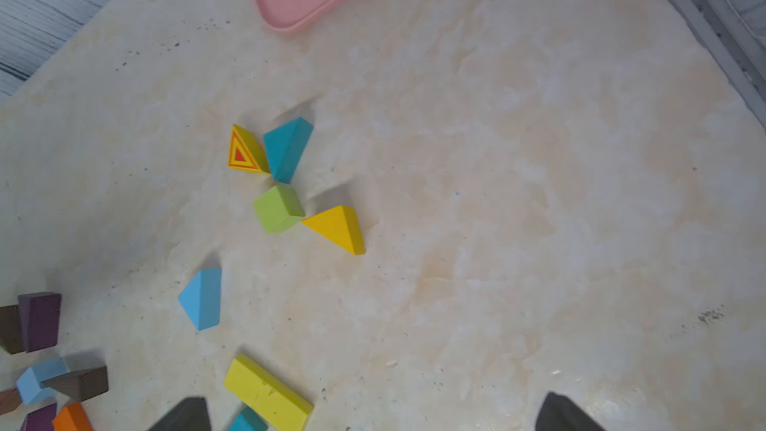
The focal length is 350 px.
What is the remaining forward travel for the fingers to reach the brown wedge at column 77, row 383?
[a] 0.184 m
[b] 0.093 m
[a]
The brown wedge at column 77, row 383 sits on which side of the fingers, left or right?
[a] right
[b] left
[b]
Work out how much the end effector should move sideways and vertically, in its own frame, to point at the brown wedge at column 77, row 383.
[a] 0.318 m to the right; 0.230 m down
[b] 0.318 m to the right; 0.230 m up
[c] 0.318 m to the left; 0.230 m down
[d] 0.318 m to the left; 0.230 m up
[c]
